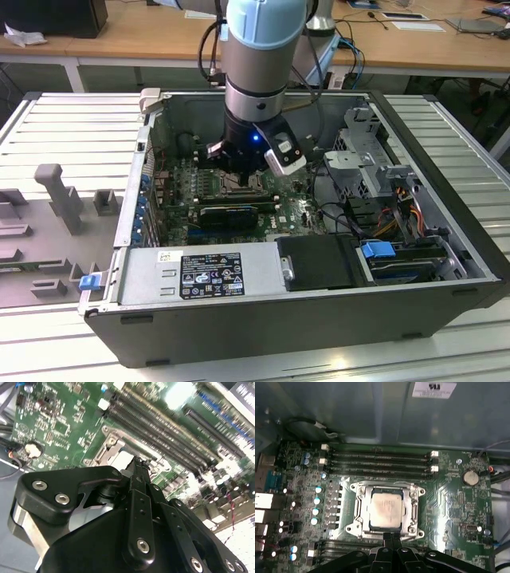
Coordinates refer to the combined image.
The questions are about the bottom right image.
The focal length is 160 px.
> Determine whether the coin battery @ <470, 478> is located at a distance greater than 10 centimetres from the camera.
Yes.
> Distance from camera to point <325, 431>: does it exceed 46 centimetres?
No.
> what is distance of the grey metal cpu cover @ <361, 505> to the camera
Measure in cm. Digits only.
20.8
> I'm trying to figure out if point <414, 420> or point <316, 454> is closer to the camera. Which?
point <414, 420>
